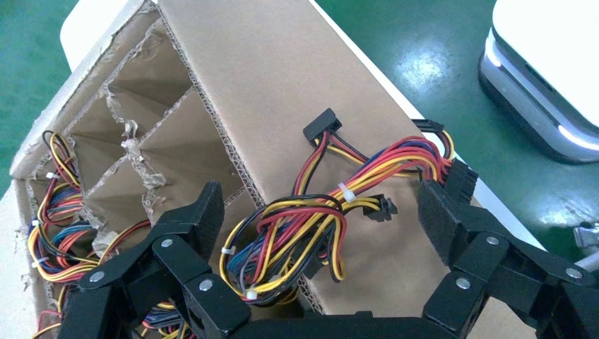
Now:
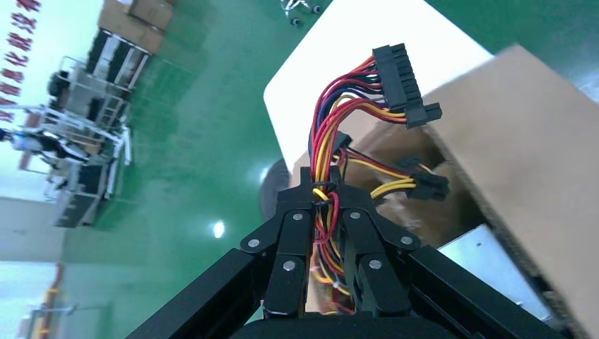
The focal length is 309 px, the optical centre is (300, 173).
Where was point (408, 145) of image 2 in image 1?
[175, 77]
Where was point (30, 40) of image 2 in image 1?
out of view
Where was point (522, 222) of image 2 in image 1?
[264, 163]
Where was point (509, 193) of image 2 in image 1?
[255, 123]
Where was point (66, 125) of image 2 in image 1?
out of view
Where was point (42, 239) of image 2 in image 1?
out of view
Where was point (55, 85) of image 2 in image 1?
out of view
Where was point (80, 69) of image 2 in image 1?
out of view
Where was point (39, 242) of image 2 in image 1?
out of view
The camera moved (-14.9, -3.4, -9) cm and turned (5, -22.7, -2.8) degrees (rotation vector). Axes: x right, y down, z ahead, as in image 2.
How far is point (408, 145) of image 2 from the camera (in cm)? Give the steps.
In image 1: (175, 77)
Lens distortion: small
With the camera's turn undone = (175, 77) rotated by (-5, 22.7, 2.8) degrees = (309, 109)
Parallax in x = 309 − 408 = -99 px
Pixels from centre = 309 − 300 = 9 px
Depth = (focal length × move right − pixels from centre × move ahead) / parallax = (309 × (-14.9) − 9 × (-9)) / (-99) = (-4604.1 − (-81)) / (-99) = -4523.1 / (-99) = 45.7 cm
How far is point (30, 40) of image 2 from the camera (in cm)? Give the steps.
In image 1: out of view, so can't triangulate
Depth ≈ 452.6 cm
